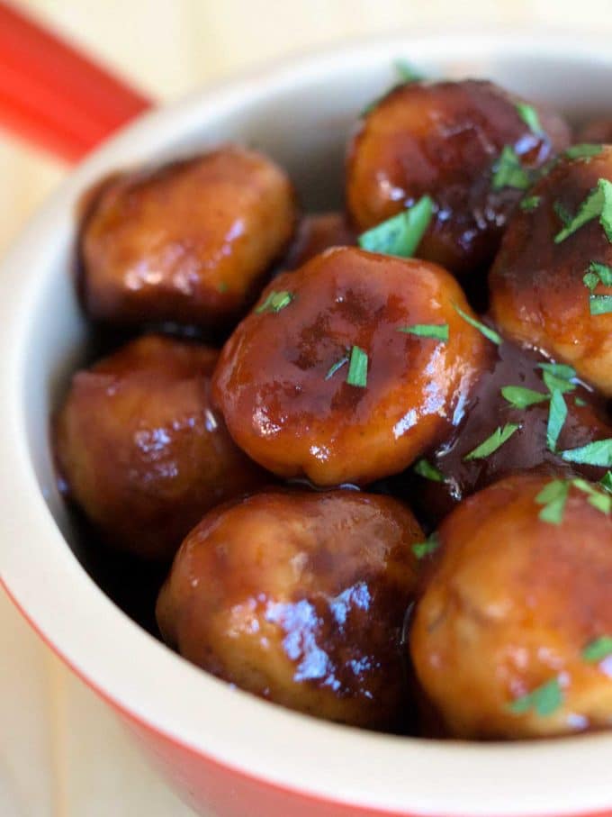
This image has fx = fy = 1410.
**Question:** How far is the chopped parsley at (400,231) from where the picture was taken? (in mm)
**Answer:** 202 mm.

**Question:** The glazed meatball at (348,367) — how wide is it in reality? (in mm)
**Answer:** My estimate is 34 mm.

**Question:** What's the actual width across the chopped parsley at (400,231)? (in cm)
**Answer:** My estimate is 0.6 cm.

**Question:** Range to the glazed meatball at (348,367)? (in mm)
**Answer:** I'd estimate 178 mm.

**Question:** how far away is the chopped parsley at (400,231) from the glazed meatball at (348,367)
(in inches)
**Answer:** I get 1.3 in.

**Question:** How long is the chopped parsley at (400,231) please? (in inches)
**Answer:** Looks like 0.4 in.

